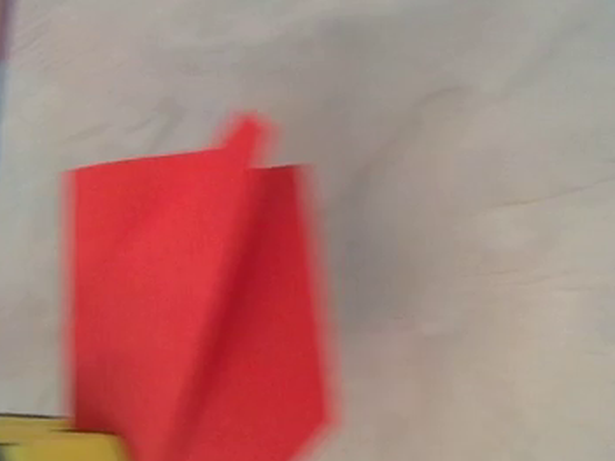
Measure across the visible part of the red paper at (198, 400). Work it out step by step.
Physical span ≈ 9.1 cm
Endpoints: (72, 406), (327, 394)
Span in the image = √((327 − 72)² + (406 − 394)²) = 255 px
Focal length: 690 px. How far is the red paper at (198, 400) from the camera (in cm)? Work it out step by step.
Distance from the camera = focal length × physical span / span in the image = 690 × 9.1 / 255 = 24.6 cm
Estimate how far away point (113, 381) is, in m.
0.242
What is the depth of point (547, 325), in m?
0.253
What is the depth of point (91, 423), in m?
0.244
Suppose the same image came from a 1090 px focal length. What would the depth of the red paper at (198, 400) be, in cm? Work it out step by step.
Distance from the camera = focal length × physical span / span in the image = 1090 × 9.1 / 255 = 38.9 cm
